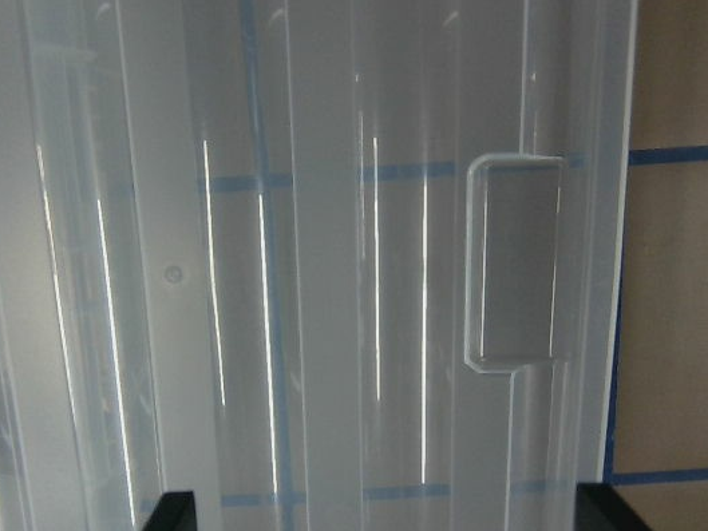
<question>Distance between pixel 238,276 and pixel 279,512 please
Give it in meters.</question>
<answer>About 0.187 meters.</answer>
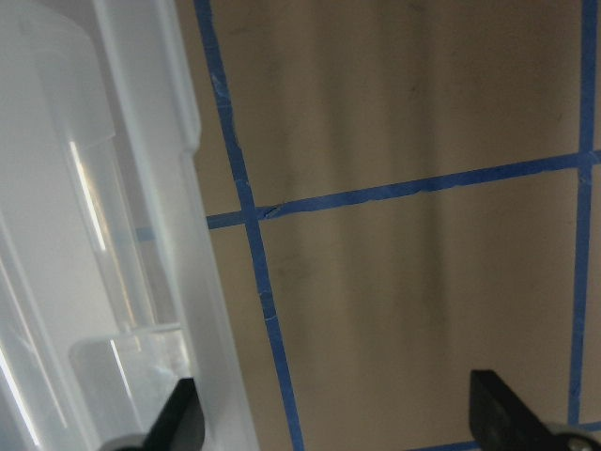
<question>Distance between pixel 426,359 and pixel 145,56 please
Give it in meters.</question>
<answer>About 0.303 meters.</answer>
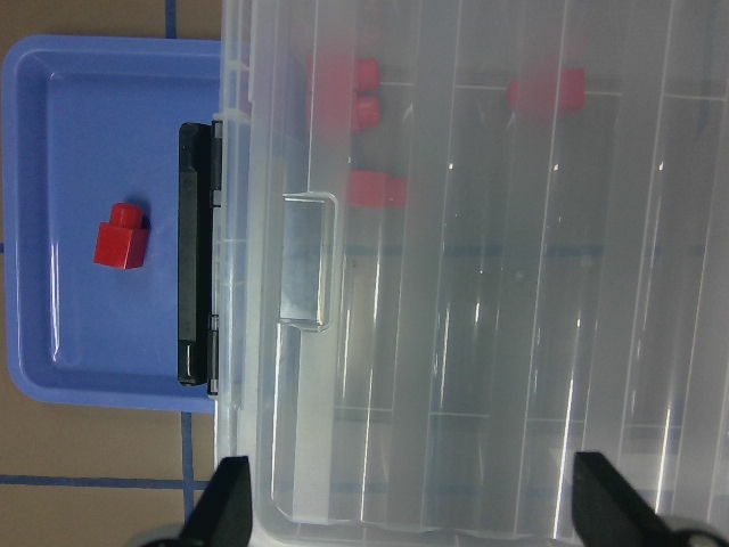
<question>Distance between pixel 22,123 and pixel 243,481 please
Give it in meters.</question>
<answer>About 0.468 meters.</answer>
